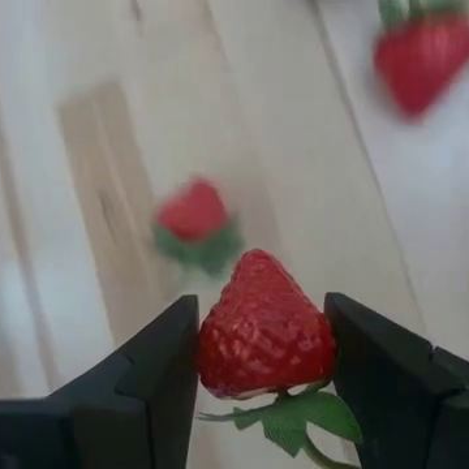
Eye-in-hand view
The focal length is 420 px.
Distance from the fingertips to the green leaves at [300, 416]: 0.027 metres.
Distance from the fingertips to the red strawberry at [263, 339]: 0.019 metres.
